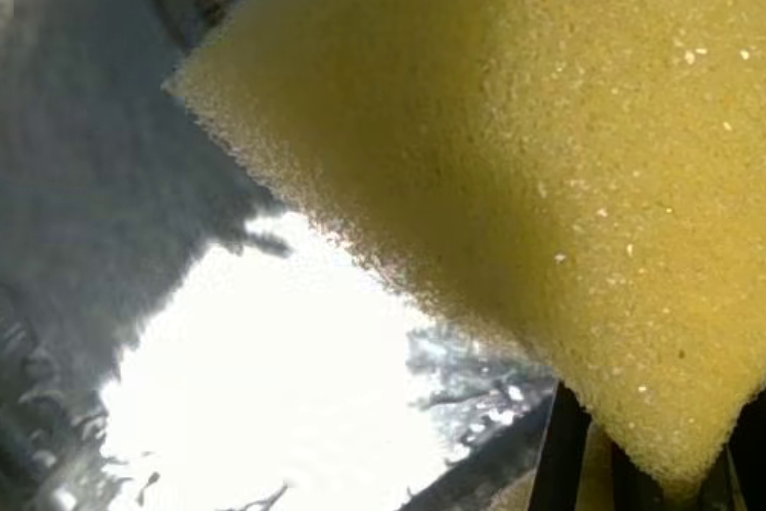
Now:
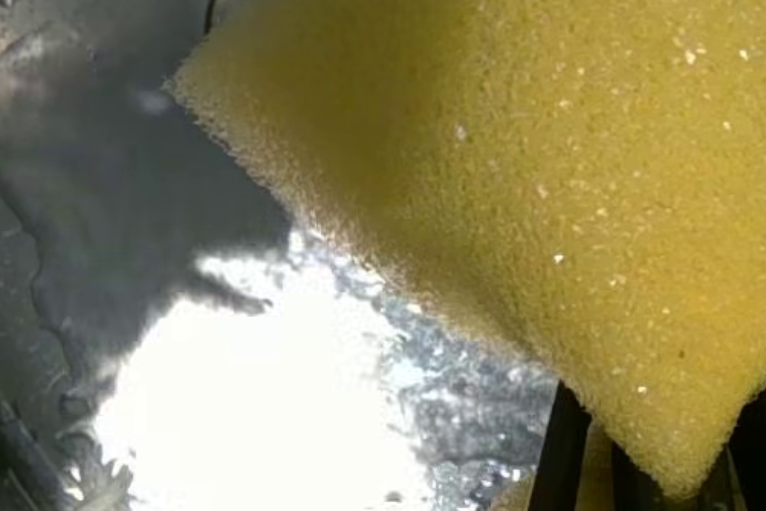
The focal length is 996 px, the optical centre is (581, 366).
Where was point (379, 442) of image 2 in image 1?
[361, 390]
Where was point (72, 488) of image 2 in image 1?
[41, 454]
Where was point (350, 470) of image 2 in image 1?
[332, 420]
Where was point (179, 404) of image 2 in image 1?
[147, 361]
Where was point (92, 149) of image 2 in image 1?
[32, 94]
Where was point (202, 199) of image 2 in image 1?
[155, 142]
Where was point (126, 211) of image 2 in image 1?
[74, 159]
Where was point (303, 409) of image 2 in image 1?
[278, 359]
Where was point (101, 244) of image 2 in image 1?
[51, 195]
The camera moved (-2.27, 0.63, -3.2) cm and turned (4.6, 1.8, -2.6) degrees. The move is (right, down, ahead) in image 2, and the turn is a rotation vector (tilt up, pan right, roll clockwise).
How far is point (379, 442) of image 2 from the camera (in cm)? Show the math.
Match in image 1: (361, 390)
Lens distortion: small
With the camera's turn undone = (361, 390) rotated by (-4.6, -1.8, 2.6) degrees = (324, 460)
Parallax in x = 324 - 379 = -55 px
Pixels from centre = 324 - 581 = -257 px
Depth = (focal length * move right - pixels from centre * move ahead) / parallax = (996 * (-2.27) - (-257) * (-3.2)) / (-55) = (-2260.92 - 822.4) / (-55) = -3083.32 / (-55) = 56.1 cm
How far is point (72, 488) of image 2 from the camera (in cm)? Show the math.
Match in image 1: (41, 454)
Lens distortion: small
With the camera's turn undone = (41, 454) rotated by (-4.6, -1.8, 2.6) degrees = (-11, 512)
Parallax in x = -11 - 72 = -83 px
Pixels from centre = -11 - 581 = -592 px
Depth = (focal length * move right - pixels from centre * move ahead) / parallax = (996 * (-2.27) - (-592) * (-3.2)) / (-83) = (-2260.92 - 1894.4) / (-83) = -4155.32 / (-83) = 50.1 cm
